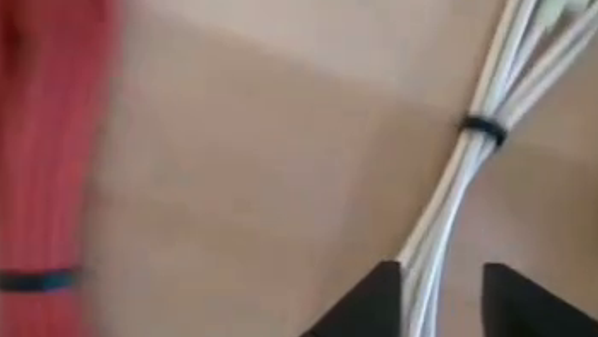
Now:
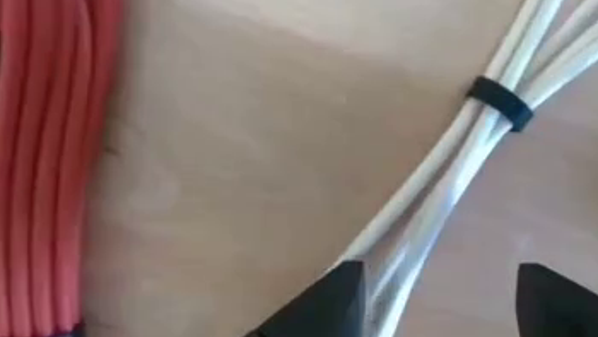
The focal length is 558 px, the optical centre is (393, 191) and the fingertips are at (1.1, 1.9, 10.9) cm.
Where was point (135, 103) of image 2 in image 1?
[127, 93]
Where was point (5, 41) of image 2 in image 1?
[33, 42]
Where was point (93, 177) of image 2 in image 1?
[93, 154]
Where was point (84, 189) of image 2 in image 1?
[86, 159]
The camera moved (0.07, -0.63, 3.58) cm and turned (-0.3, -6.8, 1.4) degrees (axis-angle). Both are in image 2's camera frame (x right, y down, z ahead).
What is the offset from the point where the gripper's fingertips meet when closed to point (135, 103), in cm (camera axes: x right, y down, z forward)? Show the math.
Same point in image 1: (127, 93)
Lens distortion: small
With the camera's turn undone = (127, 93) rotated by (0.3, 6.8, -1.4) degrees = (202, 100)
Parallax in x = 202 − 135 = 67 px
Pixels from centre = 202 − 393 = -191 px
Depth = (focal length × move right − pixels from centre × move ahead) ÷ parallax = (558 × 0.07 − (-191) × 3.58) ÷ 67 = (39.06 − (-683.78)) ÷ 67 = 722.84 ÷ 67 = 10.8 cm
Right of the camera = (x − centre x) × depth ÷ focal length = (135 − 393) × 10.8 ÷ 558 = -5.0 cm
Down from the camera = (y − centre y) × depth ÷ focal length = (103 − 191) × 10.8 ÷ 558 = -1.7 cm
Offset = (right, down, depth) − fingertips = (-5.0, -1.7, 10.8) − (1.1, 1.9, 10.9) = (-6.1, -3.6, -0.1) cm
Between the fingers? no
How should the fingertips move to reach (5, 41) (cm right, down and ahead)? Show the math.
Same point in image 1: (33, 42)
Lens distortion: small
With the camera's turn undone = (33, 42) rotated by (0.3, 6.8, -1.4) degrees = (117, 56)
Parallax in x = 117 − 5 = 112 px
Pixels from centre = 117 − 393 = -276 px
Depth = (focal length × move right − pixels from centre × move ahead) ÷ parallax = (558 × 0.07 − (-276) × 3.58) ÷ 112 = (39.06 − (-988.08)) ÷ 112 = 1027.14 ÷ 112 = 9.2 cm
Right of the camera = (x − centre x) × depth ÷ focal length = (5 − 393) × 9.2 ÷ 558 = -6.4 cm
Down from the camera = (y − centre y) × depth ÷ focal length = (41 − 191) × 9.2 ÷ 558 = -2.5 cm
Offset = (right, down, depth) − fingertips = (-6.4, -2.5, 9.2) − (1.1, 1.9, 10.9) = (-7.5, -4.4, -1.7) cm
Between the fingers? no
